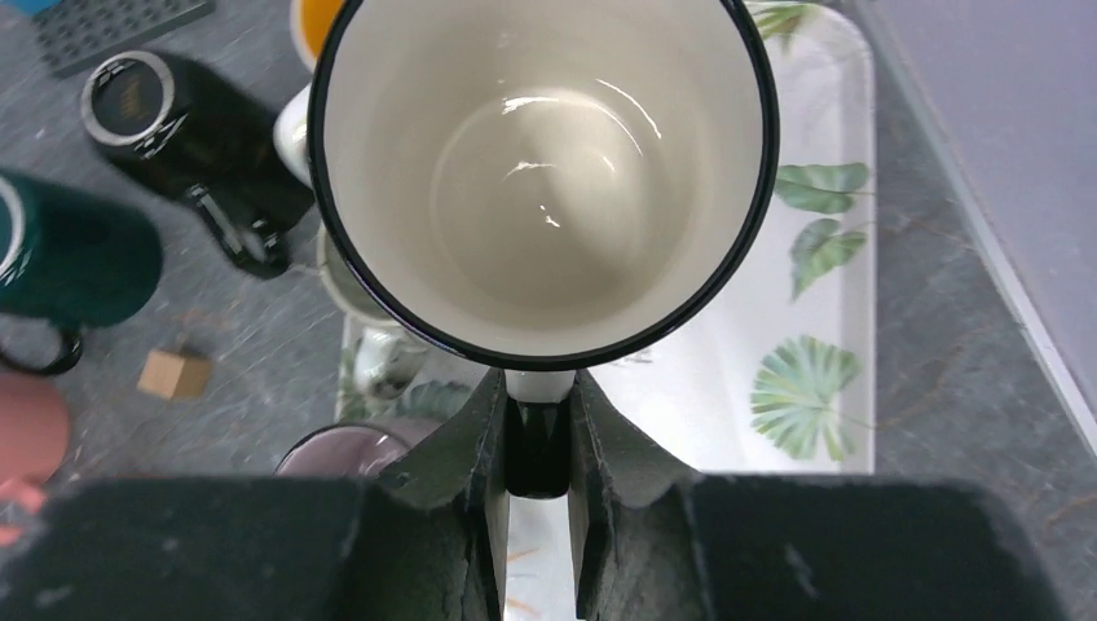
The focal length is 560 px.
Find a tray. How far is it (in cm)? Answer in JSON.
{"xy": [748, 391], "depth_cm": 32.5}
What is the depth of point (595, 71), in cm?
12.4
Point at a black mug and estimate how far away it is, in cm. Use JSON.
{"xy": [176, 128], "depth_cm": 27.0}
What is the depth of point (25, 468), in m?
0.35
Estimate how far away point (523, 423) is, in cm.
12.2
